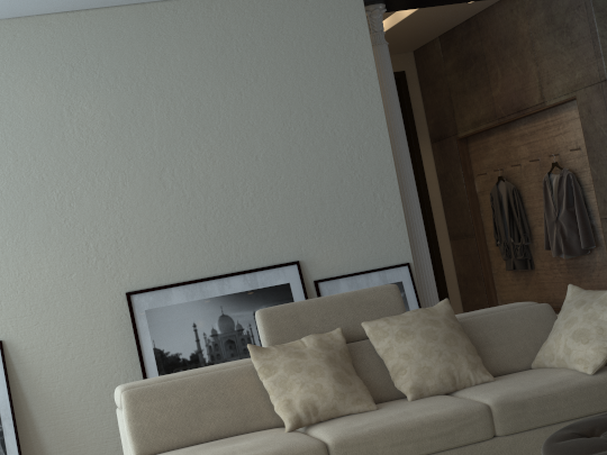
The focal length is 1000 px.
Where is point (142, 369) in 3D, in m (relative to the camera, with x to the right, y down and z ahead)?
(-1.01, 0.89, 6.20)

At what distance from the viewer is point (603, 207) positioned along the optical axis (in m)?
7.87

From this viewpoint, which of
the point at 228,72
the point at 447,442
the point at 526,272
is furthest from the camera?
the point at 526,272

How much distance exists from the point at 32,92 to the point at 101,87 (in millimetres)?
449

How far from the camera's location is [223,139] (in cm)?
660

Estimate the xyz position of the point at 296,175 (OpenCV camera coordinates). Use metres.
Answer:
(-0.05, -0.35, 6.74)

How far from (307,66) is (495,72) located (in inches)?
107

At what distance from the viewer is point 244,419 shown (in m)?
4.77

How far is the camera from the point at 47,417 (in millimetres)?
6100

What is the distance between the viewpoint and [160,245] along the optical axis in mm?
6412

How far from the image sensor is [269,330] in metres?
5.05

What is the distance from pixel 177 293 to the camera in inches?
252

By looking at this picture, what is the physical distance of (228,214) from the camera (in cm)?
657

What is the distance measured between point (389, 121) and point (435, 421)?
338 centimetres

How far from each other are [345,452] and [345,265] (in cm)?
254

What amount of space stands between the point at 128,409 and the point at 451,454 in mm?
1500

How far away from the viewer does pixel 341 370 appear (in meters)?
4.87

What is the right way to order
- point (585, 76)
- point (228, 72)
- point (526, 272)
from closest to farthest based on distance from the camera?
point (228, 72) < point (585, 76) < point (526, 272)

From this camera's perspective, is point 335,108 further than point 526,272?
No

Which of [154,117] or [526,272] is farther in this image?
[526,272]

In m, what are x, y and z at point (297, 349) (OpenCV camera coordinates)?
(-0.03, 0.60, 4.92)

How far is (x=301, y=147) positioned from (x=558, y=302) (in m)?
3.26

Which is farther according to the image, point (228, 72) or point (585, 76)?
point (585, 76)
